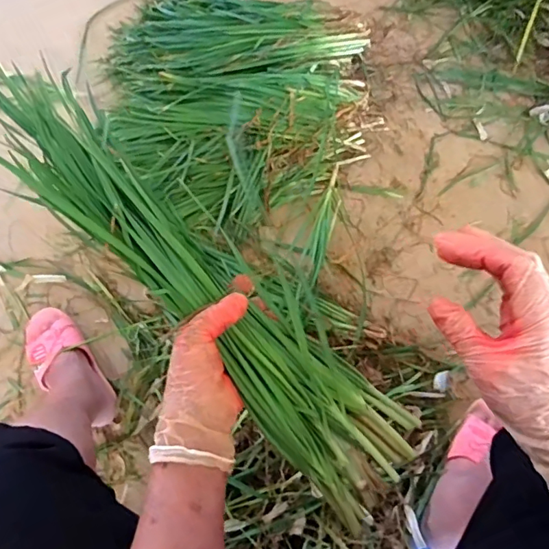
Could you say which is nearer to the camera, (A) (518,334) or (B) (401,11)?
(A) (518,334)

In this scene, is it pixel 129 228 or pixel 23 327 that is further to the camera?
pixel 23 327

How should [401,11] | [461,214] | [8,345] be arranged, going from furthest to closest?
[401,11] > [461,214] > [8,345]

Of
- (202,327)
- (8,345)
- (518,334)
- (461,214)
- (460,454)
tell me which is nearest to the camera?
(518,334)

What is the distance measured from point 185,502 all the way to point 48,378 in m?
0.55

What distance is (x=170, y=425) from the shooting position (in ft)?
1.27

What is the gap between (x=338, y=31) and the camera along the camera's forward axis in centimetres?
99.7

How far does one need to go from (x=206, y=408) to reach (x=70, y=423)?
0.25m

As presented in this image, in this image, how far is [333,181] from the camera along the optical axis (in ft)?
3.20

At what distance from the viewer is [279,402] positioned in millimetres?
422

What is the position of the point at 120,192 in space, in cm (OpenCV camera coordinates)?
(-14.5, -7.7, 45.3)

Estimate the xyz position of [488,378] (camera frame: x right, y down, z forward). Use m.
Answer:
(0.147, 0.072, 0.331)

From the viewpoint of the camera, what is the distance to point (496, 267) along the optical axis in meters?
0.34

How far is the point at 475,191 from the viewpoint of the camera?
0.99m

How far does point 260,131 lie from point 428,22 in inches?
21.84

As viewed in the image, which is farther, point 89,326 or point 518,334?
point 89,326

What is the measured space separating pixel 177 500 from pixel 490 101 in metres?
1.05

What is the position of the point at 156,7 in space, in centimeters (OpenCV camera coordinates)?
(-28.4, -63.9, 117.2)

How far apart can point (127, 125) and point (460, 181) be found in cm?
69.6

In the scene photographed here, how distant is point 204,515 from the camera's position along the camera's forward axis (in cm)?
36.5

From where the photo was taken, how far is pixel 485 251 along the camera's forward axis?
1.146 feet

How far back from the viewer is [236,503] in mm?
675

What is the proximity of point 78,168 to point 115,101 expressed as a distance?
715 millimetres
